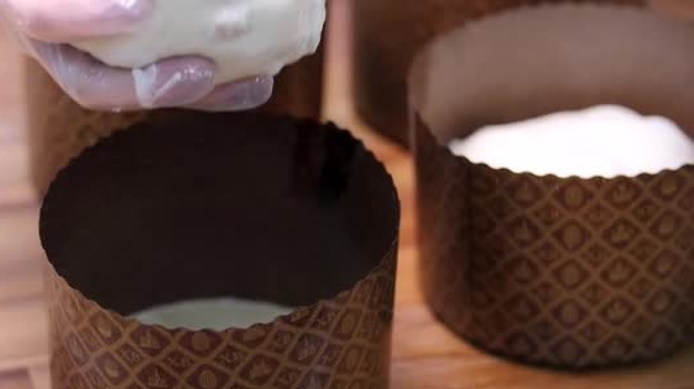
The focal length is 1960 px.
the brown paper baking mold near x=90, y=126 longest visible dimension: 13.1 cm
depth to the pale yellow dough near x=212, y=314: 84.1 cm
